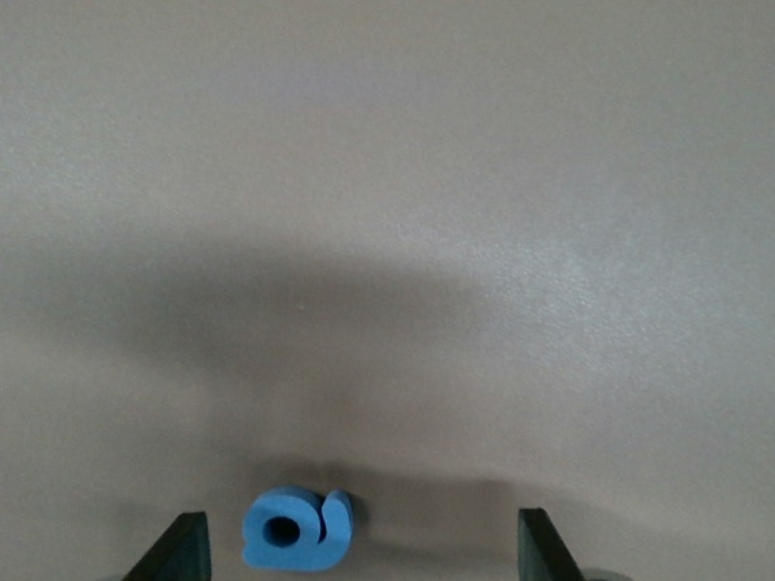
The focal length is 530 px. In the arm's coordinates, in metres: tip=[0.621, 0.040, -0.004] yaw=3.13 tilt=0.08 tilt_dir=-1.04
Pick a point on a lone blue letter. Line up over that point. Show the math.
Lone blue letter: pixel (296, 526)
Spot straight below the gripper: (365, 515)
Offset right in the picture ≈ -0.022 m
Offset up in the picture ≈ -0.002 m
Picture right, in the arm's axes = (cos(yaw), sin(yaw)) = (cos(3.13), sin(3.13)) = (-1.000, 0.012)
Picture up, in the arm's axes = (-sin(yaw), cos(yaw)) = (-0.012, -1.000)
Move = offset right × picture right + offset up × picture up = -0.022 × (-1.000, 0.012) + (-0.002) × (-0.012, -1.000) = (0.022, 0.002) m
Goal = tip + move = (0.621, 0.040) + (0.022, 0.002) = (0.643, 0.042) m
Length of the move = √(0.022² + 0.002²) = 0.022 m
Lined up already (within 0.02 m)? 0.022 ≥ 0.02, so no
